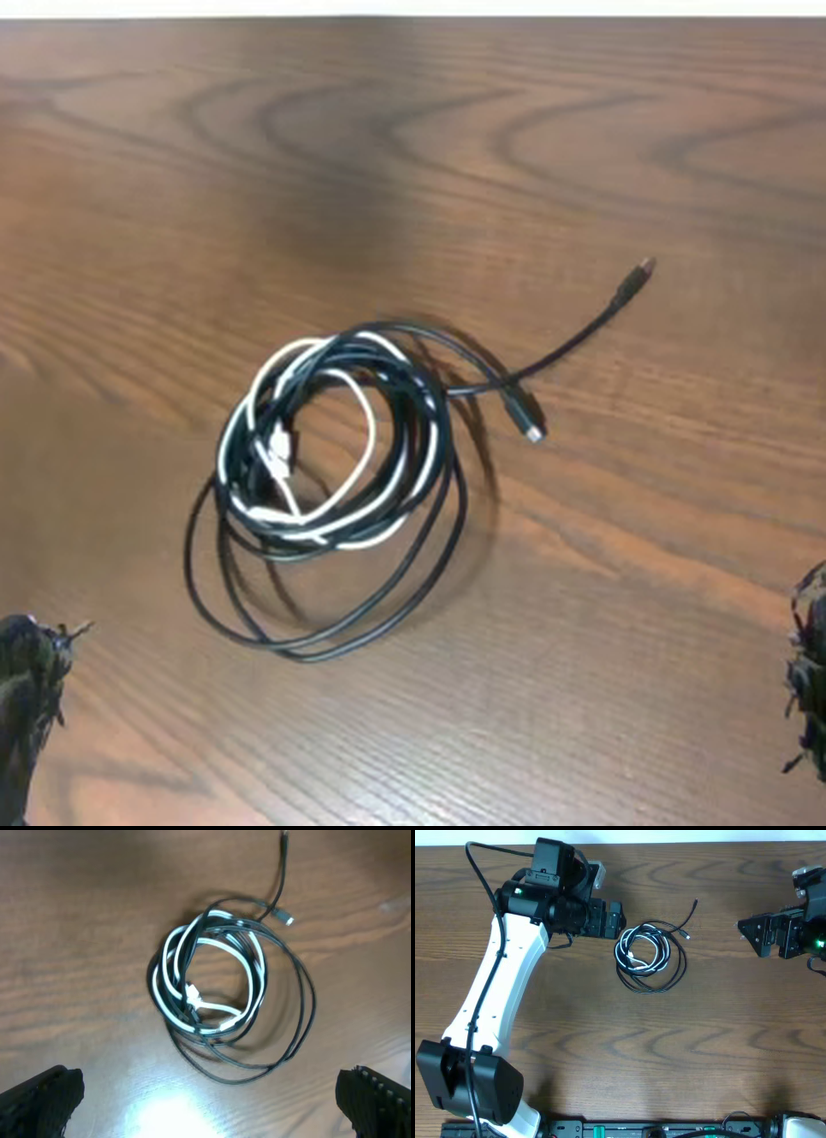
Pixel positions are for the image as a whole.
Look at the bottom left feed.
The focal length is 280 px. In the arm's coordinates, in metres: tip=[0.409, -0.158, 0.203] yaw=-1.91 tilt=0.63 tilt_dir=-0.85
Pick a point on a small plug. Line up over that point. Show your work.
Small plug: at (287, 918)
Going straight down, the gripper lands at: (143, 1030)
Offset right in the image: about 0.167 m
Offset up in the image: about 0.136 m
Image right, in the arm's axes = (cos(yaw), sin(yaw)) = (cos(-1.91), sin(-1.91)) = (-0.333, -0.943)
Image up, in the arm's axes = (-sin(yaw), cos(yaw)) = (0.943, -0.333)
Move = offset right * image right + offset up * image up = 0.167 * (-0.333, -0.943) + 0.136 * (0.943, -0.333) = (0.073, -0.203) m
Goal = tip + move = (0.409, -0.158) + (0.073, -0.203) = (0.482, -0.361) m
Distance to move = sqrt(0.073^2 + (-0.203)^2) = 0.216 m
Lined up before moving (within 0.02 m)? 0.216 >= 0.02, so no
